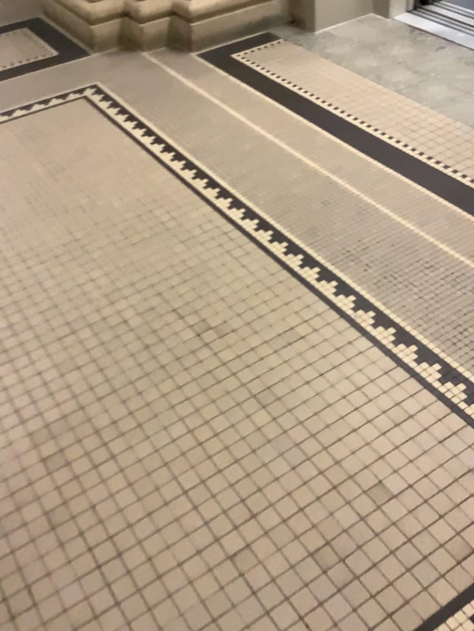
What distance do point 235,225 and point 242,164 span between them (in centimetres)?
38

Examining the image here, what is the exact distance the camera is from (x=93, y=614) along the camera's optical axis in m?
1.31

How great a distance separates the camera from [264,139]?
2597 mm

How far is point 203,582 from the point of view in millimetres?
1335

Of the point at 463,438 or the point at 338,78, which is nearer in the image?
the point at 463,438

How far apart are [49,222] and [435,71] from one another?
5.88ft

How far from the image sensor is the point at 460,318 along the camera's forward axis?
180 cm

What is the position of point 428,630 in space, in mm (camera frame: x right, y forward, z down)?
(338, 1233, 556)

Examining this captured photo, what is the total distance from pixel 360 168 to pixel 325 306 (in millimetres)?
733

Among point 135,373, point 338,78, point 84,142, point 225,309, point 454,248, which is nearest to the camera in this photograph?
point 135,373

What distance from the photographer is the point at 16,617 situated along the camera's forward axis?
1319mm

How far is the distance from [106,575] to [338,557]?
0.45 meters

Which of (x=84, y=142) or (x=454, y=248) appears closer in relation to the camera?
(x=454, y=248)

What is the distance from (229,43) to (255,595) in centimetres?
275

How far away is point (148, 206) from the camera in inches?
90.9

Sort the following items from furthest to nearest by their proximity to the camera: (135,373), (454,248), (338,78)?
(338,78)
(454,248)
(135,373)

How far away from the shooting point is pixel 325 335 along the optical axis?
1.80m

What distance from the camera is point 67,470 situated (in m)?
1.55

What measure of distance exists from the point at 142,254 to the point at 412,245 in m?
0.82

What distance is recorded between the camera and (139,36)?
3.29m

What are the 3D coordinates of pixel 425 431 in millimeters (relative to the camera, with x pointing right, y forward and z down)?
(422, 1551, 260)

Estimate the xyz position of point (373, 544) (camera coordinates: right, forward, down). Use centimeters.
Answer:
(27, 136, 45)

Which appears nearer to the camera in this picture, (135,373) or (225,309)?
(135,373)
